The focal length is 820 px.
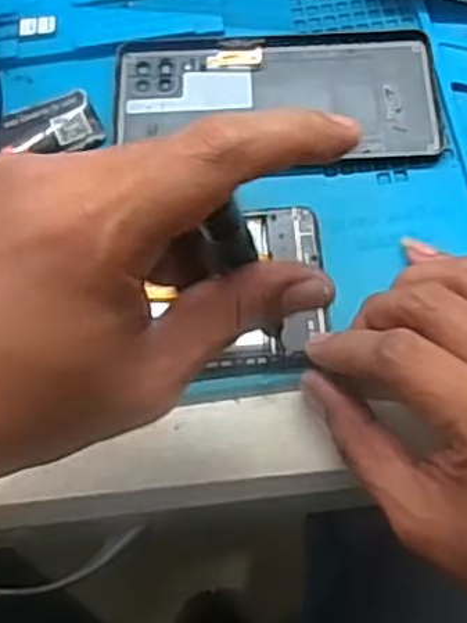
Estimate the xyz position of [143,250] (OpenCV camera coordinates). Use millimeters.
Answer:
(-25, -17, 226)

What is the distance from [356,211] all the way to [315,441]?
4.14 inches

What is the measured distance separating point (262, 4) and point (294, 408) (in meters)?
0.21

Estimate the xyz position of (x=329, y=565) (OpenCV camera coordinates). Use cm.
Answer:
(6.4, 16.4, 58.5)

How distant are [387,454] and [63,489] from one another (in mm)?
133

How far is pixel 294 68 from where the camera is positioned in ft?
1.34

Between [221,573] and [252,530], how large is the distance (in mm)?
61

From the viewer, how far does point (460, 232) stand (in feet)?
1.23

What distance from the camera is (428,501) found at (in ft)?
1.02

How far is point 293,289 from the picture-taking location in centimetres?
26.4

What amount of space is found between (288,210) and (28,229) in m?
0.18

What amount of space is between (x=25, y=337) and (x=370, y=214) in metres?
0.20

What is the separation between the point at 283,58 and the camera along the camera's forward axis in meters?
0.41

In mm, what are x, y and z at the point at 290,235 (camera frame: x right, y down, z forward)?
(26, -35, 373)

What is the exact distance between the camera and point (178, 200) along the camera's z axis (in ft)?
0.73

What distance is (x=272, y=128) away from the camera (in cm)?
22.8

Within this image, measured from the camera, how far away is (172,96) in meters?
0.41

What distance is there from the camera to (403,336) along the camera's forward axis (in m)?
0.31
